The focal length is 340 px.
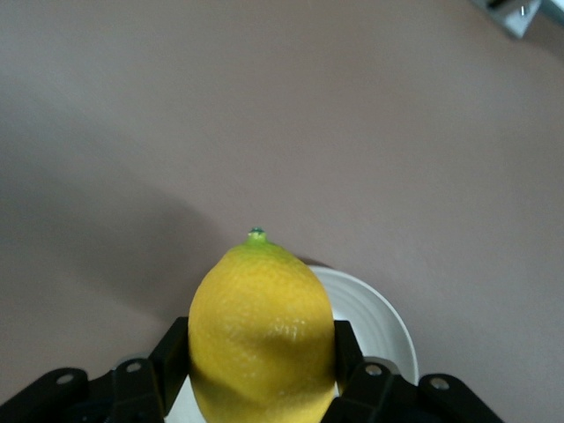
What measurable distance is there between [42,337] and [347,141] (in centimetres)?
28.7

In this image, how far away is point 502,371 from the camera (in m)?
0.332

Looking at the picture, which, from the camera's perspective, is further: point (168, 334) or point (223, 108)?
point (223, 108)

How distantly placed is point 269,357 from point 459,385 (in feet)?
0.199

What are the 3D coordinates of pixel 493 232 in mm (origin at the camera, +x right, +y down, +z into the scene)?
(203, 16, 330)

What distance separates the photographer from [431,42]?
0.322 meters

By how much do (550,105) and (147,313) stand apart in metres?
0.434

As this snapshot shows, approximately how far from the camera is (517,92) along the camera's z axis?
1.116 feet

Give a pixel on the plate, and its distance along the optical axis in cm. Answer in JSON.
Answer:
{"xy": [374, 322], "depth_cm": 28.5}

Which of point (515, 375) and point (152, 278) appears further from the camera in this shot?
point (515, 375)

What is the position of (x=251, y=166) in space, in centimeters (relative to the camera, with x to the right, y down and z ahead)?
(-2.8, -4.1, 28.5)

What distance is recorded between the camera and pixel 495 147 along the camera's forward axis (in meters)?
0.334

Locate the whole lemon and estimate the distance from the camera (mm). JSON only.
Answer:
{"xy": [263, 330], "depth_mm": 121}

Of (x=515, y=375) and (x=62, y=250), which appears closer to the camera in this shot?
(x=62, y=250)

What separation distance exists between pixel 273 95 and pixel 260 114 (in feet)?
0.067

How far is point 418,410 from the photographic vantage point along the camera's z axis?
0.101 meters

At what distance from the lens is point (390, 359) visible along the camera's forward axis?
0.283m

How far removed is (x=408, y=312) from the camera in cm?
30.9

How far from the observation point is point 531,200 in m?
0.342
